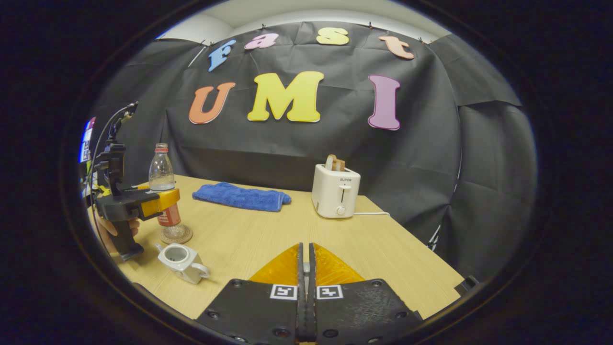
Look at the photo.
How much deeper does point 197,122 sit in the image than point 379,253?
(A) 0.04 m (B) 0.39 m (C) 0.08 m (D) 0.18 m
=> B
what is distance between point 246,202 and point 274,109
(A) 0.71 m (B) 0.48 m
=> B
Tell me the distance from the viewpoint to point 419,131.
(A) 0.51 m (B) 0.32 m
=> A
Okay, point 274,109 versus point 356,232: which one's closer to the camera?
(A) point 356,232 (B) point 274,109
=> A
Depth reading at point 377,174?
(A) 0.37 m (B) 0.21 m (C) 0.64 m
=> C
